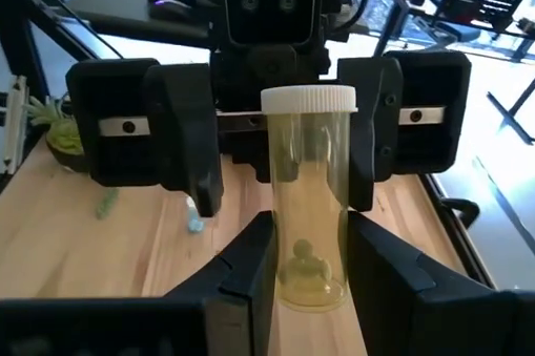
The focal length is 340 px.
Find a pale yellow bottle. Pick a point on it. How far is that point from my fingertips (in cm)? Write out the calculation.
Where the fingertips would meet: at (313, 224), depth ≈ 10.9 cm
Pale yellow bottle: at (307, 110), depth ≈ 9.1 cm
Ahead = object depth - fingertip depth = 9.1 - 10.9 = -1.8 cm
Right of the fingertips ≈ -0.3 cm
Down from the fingertips ≈ -3.3 cm
Straight-line distance = √(ahead² + right² + down²) = √((-1.8)² + (-0.3)² + (-3.3)²) = 3.8 cm
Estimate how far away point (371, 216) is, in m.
0.60
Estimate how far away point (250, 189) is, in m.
0.60
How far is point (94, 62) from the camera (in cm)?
14.9
